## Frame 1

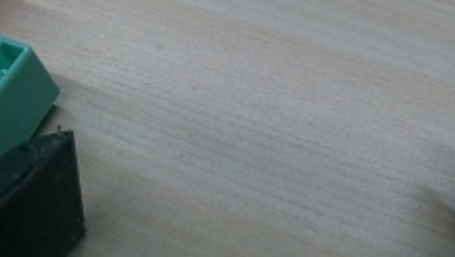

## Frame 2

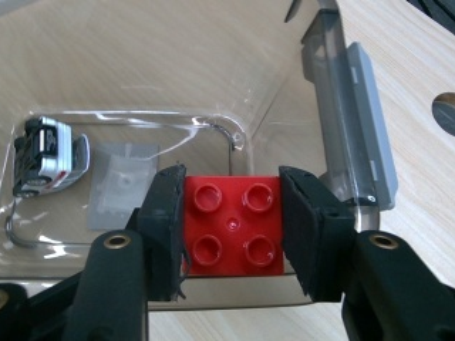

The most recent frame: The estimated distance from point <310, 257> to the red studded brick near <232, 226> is 2.7 cm.
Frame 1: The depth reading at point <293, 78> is 11.7 cm.
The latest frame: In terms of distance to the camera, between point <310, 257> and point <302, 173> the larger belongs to point <302, 173>.
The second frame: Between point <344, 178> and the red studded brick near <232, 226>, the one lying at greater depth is point <344, 178>.
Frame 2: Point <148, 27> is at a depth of 29.6 cm.
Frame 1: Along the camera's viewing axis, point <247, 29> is 12.5 cm out.
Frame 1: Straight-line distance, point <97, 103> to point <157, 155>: 2.4 cm.
